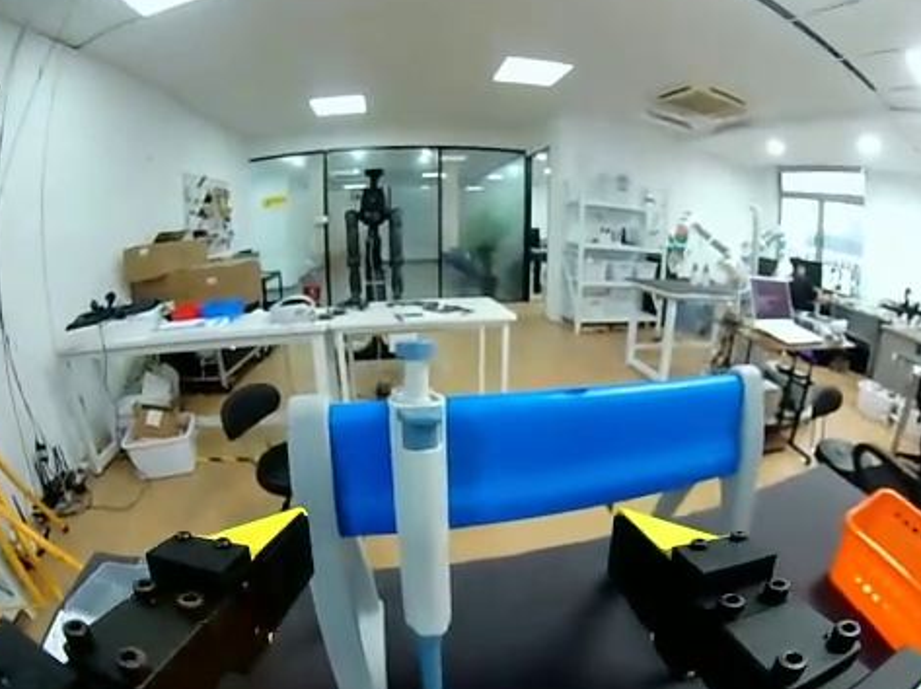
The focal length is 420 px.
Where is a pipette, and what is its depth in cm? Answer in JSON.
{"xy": [421, 538], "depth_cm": 17.3}
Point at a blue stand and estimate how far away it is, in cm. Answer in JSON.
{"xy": [538, 442], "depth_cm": 21.1}
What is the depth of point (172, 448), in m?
1.670
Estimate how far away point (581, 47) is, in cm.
235.8
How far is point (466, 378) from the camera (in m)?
3.120
